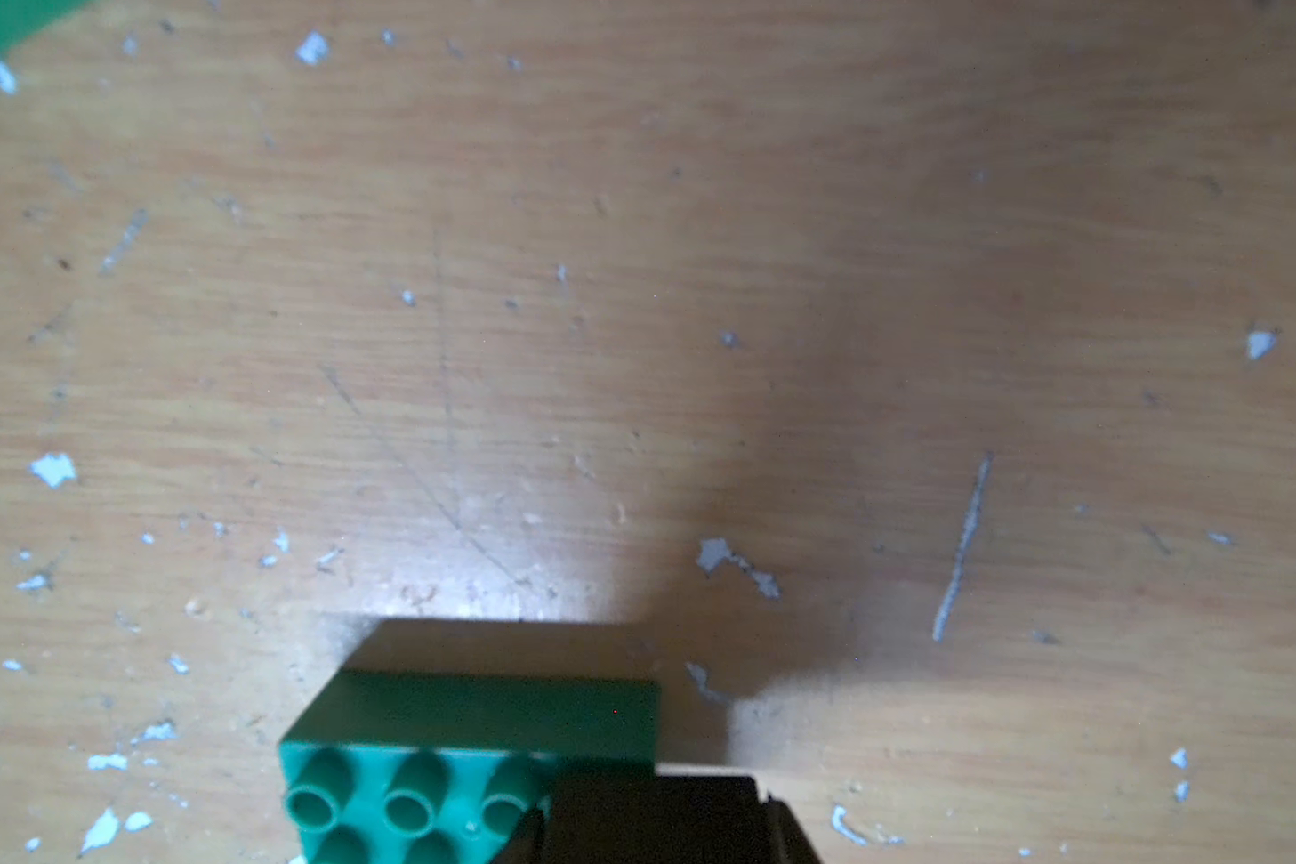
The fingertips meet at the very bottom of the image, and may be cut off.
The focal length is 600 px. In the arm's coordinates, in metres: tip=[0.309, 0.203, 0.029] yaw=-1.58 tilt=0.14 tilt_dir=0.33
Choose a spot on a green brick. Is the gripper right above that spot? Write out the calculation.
Green brick: pixel (422, 760)
Where the gripper would land: (639, 839)
Offset right in the picture ≈ -0.035 m
Offset up in the picture ≈ 0.010 m
Picture right, in the arm's axes = (cos(yaw), sin(yaw)) = (cos(-1.58), sin(-1.58)) = (-0.009, -1.000)
Picture up, in the arm's axes = (-sin(yaw), cos(yaw)) = (1.000, -0.009)
Move = offset right × picture right + offset up × picture up = -0.035 × (-0.009, -1.000) + 0.010 × (1.000, -0.009) = (0.010, 0.035) m
Goal = tip + move = (0.309, 0.203) + (0.010, 0.035) = (0.319, 0.238) m
Length of the move = √(0.010² + 0.035²) = 0.036 m
Lined up (within 0.02 m)? 0.036 ≥ 0.02, so no
